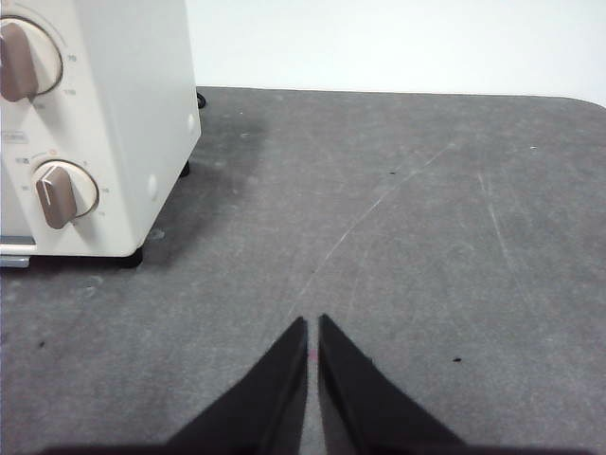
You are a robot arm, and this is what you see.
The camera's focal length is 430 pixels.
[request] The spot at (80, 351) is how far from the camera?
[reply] 9.9in
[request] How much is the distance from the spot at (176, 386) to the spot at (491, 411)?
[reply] 6.7in
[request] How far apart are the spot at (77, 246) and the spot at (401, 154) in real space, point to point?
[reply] 13.8in
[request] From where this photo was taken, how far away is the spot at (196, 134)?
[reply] 16.4in
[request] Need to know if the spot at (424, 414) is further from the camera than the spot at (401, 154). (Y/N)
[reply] N
